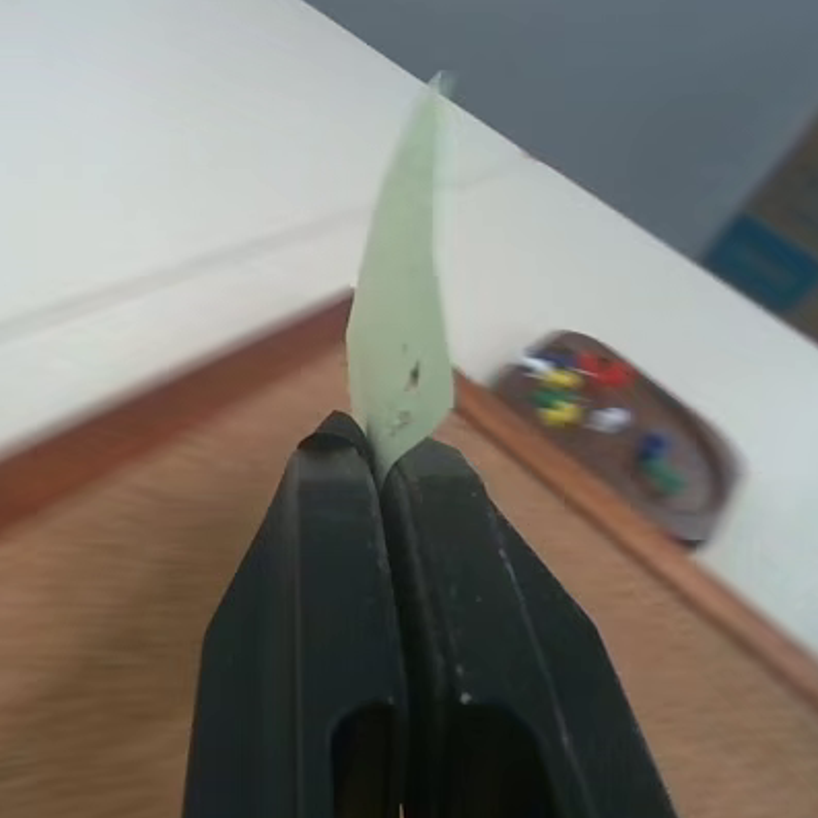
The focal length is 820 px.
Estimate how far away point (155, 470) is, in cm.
20.0
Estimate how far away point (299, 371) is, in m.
0.242
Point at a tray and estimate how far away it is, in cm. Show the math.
Position in the image: (629, 439)
Edge pixels: (525, 351), (724, 508)
Apparent size = √((724 - 525)² + (508 - 351)²) = 253 px
True size ≈ 8.6 cm
Depth = focal length × true size / apparent size = 820 × 8.6 / 253 = 27.9 cm
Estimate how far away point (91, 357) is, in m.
0.229
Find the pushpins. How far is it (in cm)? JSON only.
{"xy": [565, 380], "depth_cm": 29.5}
